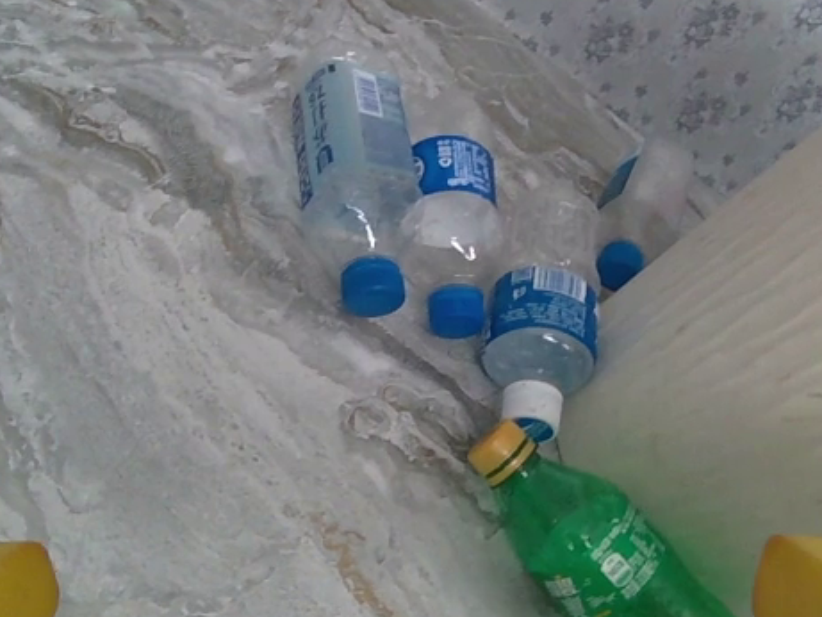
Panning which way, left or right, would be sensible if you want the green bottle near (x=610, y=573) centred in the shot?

right

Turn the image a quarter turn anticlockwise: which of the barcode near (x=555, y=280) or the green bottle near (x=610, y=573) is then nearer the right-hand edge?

the green bottle

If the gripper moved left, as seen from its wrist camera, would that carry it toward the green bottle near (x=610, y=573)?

no

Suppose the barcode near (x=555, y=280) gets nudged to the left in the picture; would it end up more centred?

yes

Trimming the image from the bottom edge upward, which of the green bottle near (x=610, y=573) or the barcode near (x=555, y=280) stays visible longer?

the barcode

